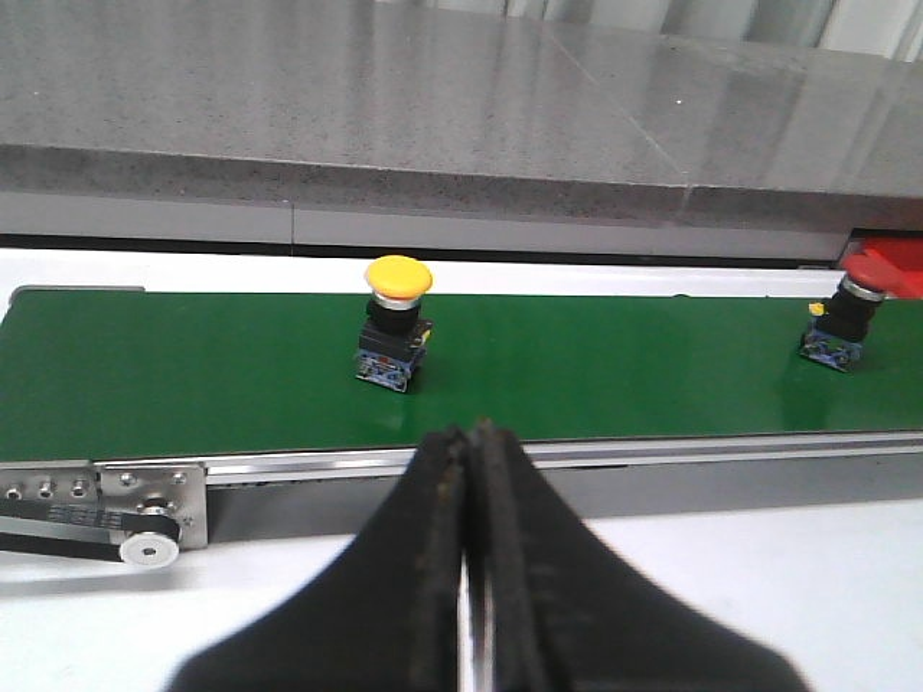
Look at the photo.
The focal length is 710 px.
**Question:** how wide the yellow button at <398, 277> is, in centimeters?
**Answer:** 3.7 cm.

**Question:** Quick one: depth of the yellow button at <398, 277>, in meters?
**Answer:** 0.394 m.

